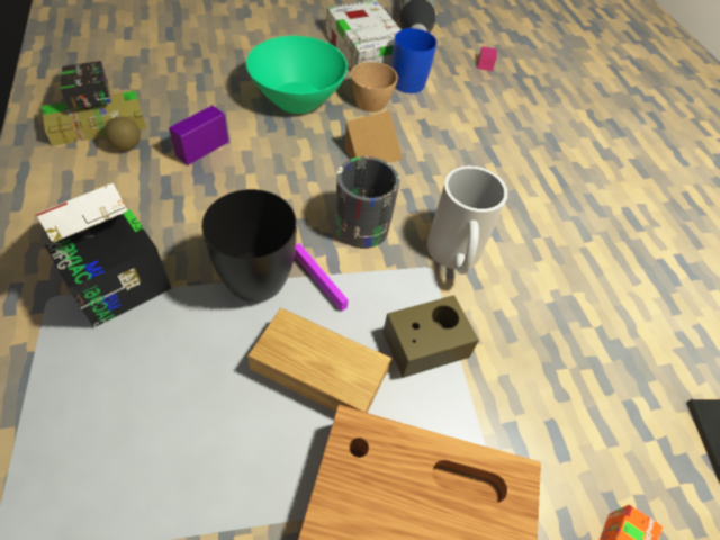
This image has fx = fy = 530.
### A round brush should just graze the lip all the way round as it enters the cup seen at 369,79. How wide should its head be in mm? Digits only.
65

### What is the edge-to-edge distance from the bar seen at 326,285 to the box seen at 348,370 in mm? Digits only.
42

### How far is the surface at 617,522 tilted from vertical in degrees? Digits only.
1

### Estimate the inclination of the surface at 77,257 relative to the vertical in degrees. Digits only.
90

